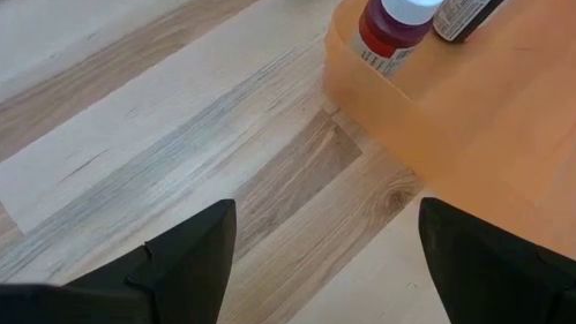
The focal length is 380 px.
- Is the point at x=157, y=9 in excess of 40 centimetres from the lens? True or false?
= false
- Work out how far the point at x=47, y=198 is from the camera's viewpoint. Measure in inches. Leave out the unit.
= 8.5
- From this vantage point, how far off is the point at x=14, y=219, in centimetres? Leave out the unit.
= 21.1
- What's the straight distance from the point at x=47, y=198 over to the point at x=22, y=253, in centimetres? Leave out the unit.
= 3.1
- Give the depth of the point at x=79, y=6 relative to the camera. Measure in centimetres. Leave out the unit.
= 24.9
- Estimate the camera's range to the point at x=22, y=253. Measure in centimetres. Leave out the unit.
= 20.7
